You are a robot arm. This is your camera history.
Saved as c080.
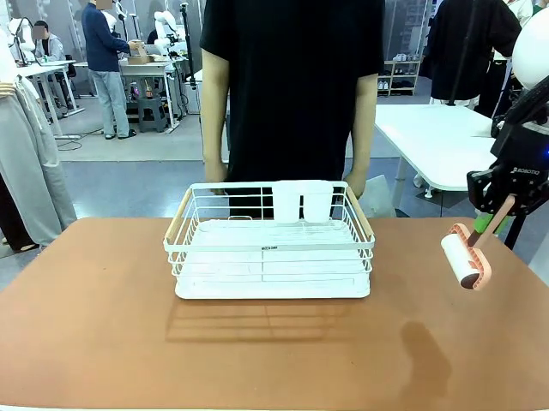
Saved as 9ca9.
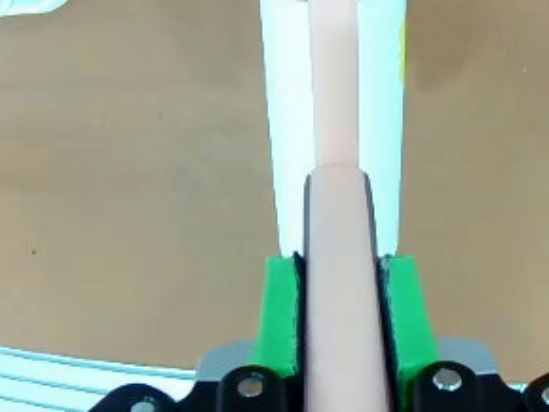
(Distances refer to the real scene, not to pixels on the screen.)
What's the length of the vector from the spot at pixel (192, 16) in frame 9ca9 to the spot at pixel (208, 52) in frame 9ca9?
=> 0.021 meters
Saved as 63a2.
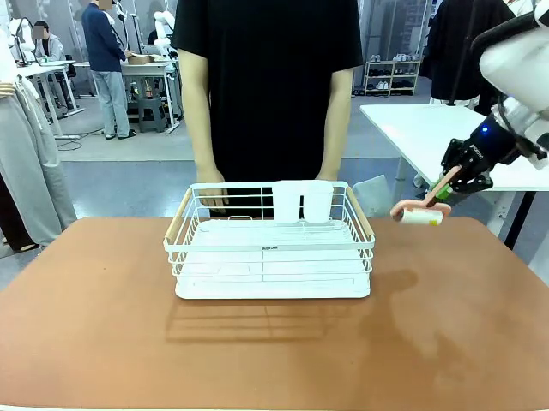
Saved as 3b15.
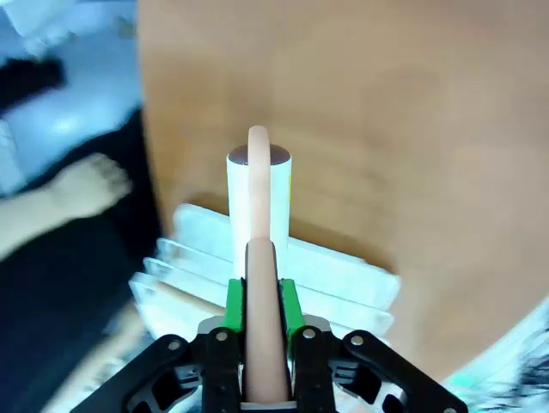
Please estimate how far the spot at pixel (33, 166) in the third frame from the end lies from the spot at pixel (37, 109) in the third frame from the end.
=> 0.038 meters
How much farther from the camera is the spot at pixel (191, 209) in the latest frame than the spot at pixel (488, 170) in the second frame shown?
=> 0.085 meters
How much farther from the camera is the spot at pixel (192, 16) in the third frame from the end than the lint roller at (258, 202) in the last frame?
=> 0.178 meters
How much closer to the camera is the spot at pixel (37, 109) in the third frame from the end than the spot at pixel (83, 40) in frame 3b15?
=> 0.835 meters
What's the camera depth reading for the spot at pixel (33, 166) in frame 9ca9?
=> 0.413 meters
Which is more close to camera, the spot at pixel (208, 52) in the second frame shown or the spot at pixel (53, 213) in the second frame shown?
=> the spot at pixel (208, 52) in the second frame shown
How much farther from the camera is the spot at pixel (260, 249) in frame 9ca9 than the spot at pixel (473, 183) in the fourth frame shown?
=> 0.128 meters
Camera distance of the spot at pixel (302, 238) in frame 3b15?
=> 0.414 meters
